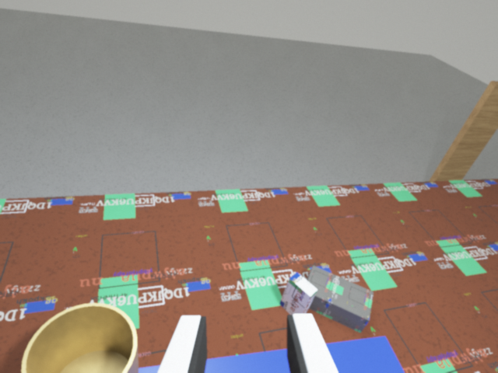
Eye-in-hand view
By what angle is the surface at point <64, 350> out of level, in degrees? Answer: 90 deg
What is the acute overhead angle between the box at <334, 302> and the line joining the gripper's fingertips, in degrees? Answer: 24 deg
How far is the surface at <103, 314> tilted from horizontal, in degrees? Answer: 90 deg
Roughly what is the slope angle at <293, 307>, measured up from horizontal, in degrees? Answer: 90 deg
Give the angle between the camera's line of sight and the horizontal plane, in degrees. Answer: 37 deg
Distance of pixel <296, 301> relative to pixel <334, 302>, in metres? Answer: 0.052 metres
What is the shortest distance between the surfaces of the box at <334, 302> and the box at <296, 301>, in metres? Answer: 0.006 metres
